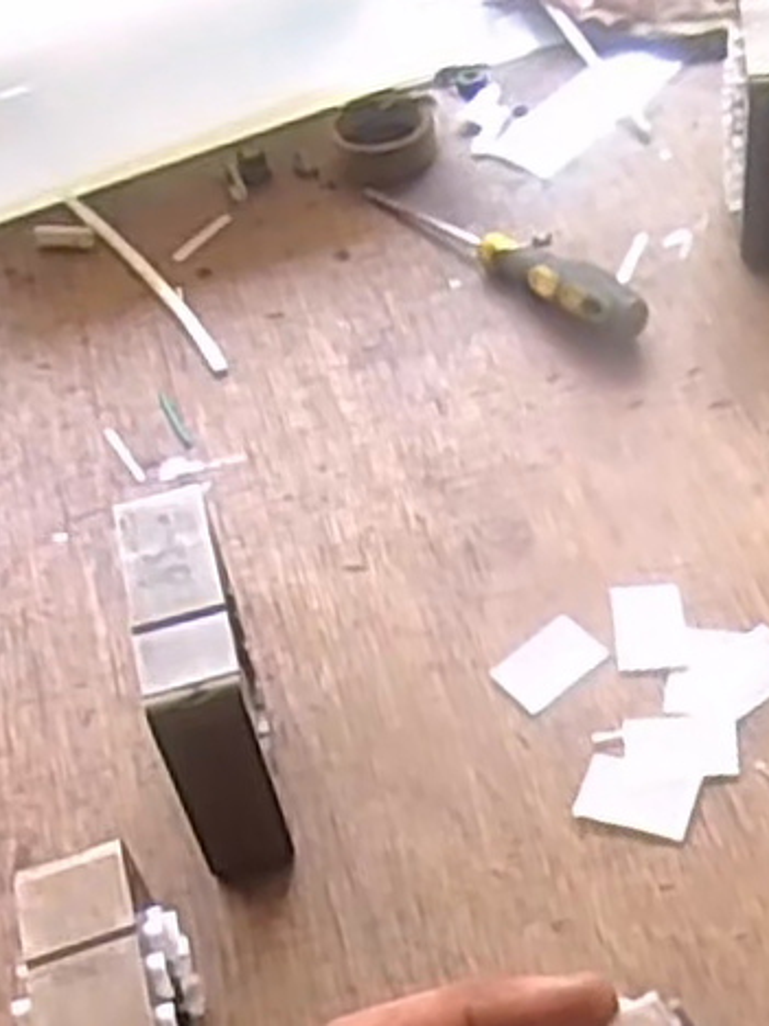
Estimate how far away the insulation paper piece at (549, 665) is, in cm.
42.6
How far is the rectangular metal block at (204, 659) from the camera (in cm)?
38.2
